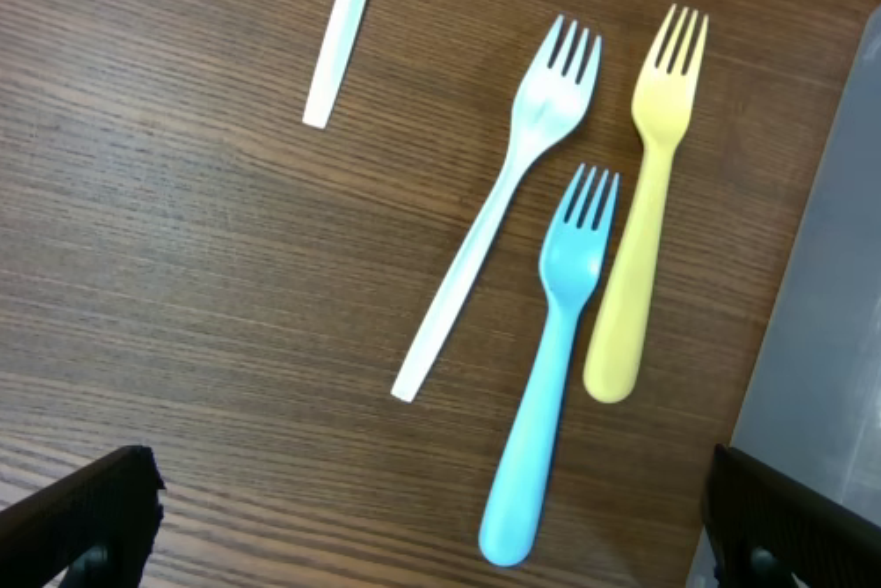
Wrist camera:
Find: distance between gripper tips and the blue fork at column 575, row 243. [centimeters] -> Approx. 15.2 centimeters
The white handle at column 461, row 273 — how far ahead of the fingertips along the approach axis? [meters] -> Approx. 0.132 meters
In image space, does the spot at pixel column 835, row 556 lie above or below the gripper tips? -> Below
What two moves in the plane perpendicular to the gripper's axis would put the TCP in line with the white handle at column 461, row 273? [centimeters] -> Right: 1.2 centimeters, down: 2.8 centimeters
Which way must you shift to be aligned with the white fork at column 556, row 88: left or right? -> Right
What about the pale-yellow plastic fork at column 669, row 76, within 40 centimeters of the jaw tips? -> Yep
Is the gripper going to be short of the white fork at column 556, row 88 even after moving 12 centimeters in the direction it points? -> Yep
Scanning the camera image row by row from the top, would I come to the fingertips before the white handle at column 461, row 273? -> Nope
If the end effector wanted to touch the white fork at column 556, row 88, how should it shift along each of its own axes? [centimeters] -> Right: 4.8 centimeters, up: 3.9 centimeters, forward: 15.7 centimeters
